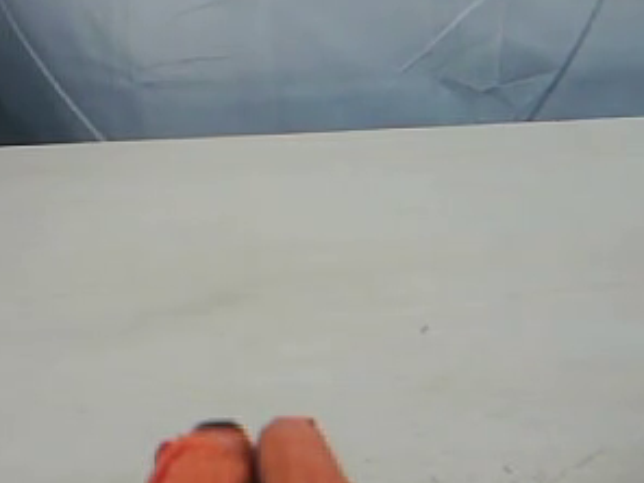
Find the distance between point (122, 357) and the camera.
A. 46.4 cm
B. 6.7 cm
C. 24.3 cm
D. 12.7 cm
A
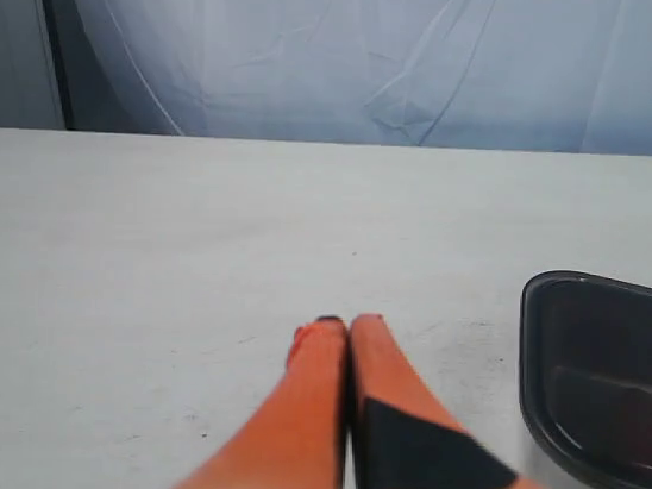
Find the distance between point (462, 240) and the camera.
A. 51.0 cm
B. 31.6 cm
A
